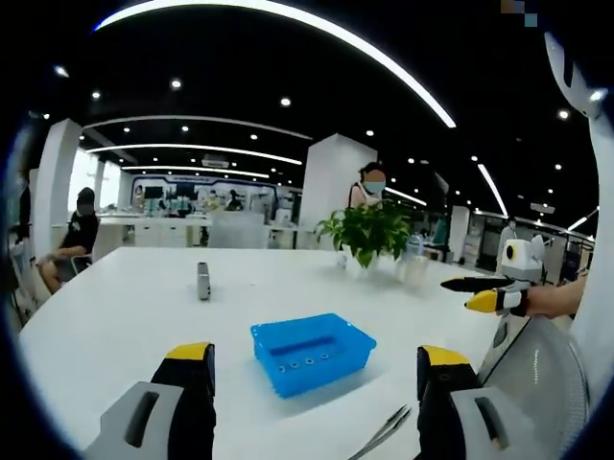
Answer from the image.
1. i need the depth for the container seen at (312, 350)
Measured from the camera, the container seen at (312, 350) is 32.7 cm away.
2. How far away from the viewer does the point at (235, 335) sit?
From the viewpoint of this photo, the point at (235, 335) is 33.4 cm away.
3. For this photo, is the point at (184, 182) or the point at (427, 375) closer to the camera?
In the comparison between the point at (184, 182) and the point at (427, 375), the closer to the camera is the point at (427, 375).
